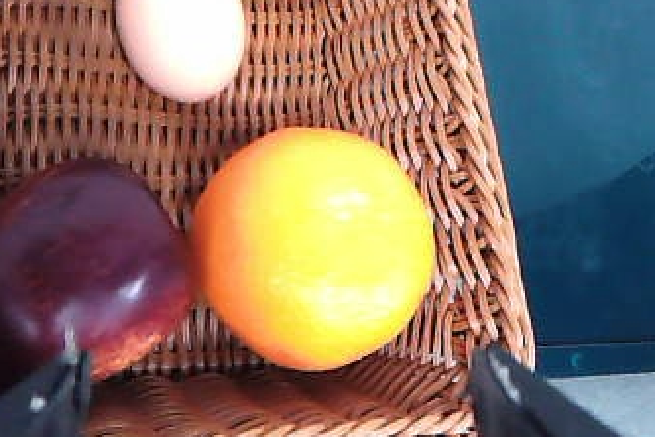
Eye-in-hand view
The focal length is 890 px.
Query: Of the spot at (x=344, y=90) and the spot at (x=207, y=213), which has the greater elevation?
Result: The spot at (x=207, y=213)
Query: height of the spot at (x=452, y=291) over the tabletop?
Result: Roughly 2 in
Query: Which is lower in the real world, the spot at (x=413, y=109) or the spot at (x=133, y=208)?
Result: The spot at (x=413, y=109)
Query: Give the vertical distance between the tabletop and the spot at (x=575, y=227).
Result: Roughly 0 in
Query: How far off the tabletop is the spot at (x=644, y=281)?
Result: Roughly 0 in
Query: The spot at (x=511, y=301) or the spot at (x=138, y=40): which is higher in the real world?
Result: The spot at (x=511, y=301)
